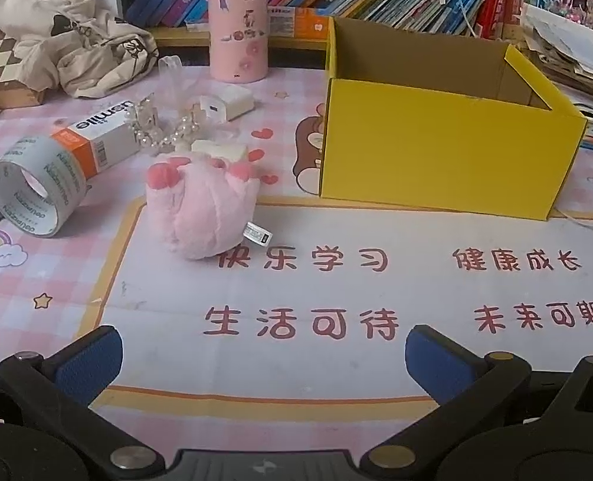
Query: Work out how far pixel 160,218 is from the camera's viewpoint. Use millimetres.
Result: About 295 millimeters
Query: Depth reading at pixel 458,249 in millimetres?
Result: About 365 millimeters
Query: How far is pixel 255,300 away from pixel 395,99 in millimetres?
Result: About 189 millimeters
